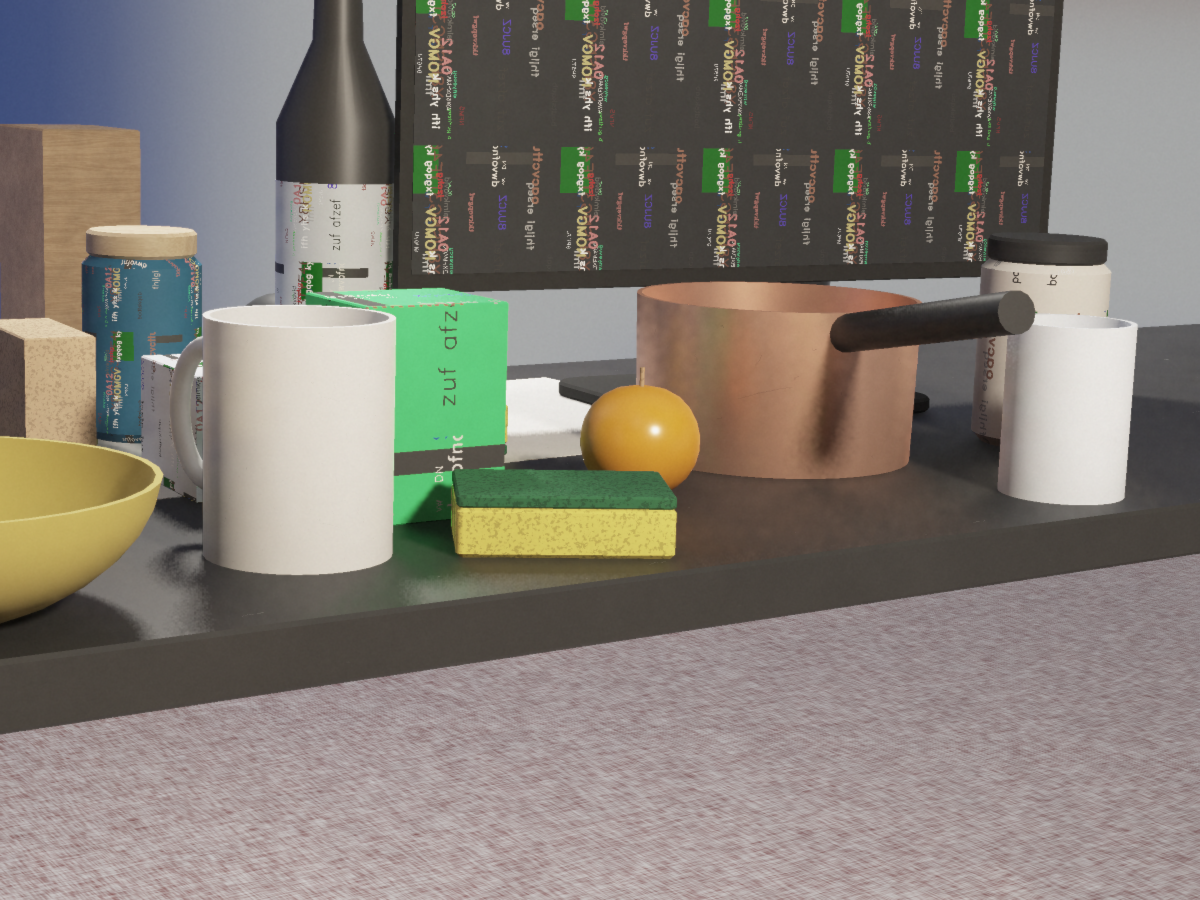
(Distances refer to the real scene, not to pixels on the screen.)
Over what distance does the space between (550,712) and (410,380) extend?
288.3 centimetres

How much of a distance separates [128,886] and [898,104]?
193.8cm

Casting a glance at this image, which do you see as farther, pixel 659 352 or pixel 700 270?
pixel 700 270

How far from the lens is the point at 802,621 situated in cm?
459.9

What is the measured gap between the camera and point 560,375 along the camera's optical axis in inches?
63.00

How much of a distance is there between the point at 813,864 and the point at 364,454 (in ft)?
7.701

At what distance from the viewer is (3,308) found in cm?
467.7

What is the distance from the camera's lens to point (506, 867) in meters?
3.141

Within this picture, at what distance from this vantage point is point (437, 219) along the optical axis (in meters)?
1.349

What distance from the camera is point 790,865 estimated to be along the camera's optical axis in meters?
3.186

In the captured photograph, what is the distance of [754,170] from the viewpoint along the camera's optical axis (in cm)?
146.6

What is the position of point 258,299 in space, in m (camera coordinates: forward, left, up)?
(1.470, 0.233, 0.103)

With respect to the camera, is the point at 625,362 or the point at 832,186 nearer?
the point at 832,186

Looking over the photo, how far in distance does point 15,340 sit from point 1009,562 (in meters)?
0.513

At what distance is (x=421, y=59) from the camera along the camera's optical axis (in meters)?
1.325

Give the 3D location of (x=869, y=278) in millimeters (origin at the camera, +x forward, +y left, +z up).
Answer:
(1533, -192, 122)

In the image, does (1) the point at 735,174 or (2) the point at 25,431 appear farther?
(1) the point at 735,174

